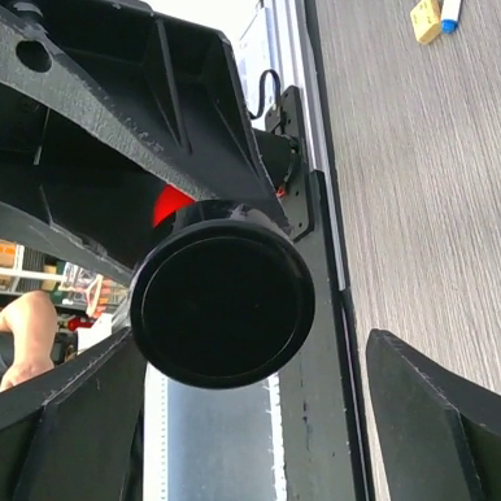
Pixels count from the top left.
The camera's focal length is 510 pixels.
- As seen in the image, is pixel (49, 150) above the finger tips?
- Yes
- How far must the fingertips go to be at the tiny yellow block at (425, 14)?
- 15.5 inches
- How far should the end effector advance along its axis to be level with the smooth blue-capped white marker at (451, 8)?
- 13.7 inches
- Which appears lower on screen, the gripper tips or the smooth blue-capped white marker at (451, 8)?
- The gripper tips
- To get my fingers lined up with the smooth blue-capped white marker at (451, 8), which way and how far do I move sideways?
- Right: 6.0 inches
